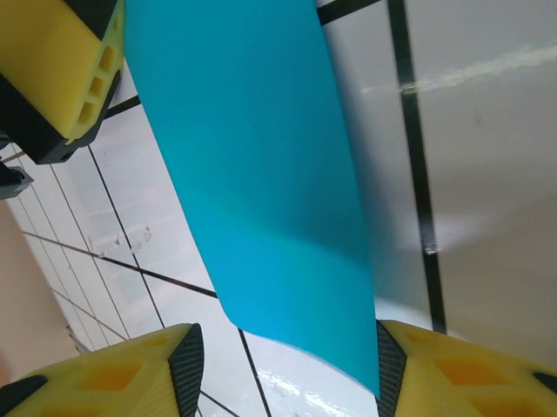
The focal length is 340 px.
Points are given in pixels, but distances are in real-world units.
(1) How far are pixel (x=269, y=252) and pixel (x=472, y=195) from each other?
Solution: about 2.9 in
(2) Looking at this photo, what's the depth of pixel (x=113, y=148)?
Solution: about 7.4 in
(3) Depth-wise, which is further back, pixel (x=269, y=252) or pixel (x=467, y=359)?
Solution: pixel (x=269, y=252)
(4) Would pixel (x=228, y=192) be farther from the viewpoint than pixel (x=385, y=334)? Write 1 for yes and 0 for no.
Solution: 1
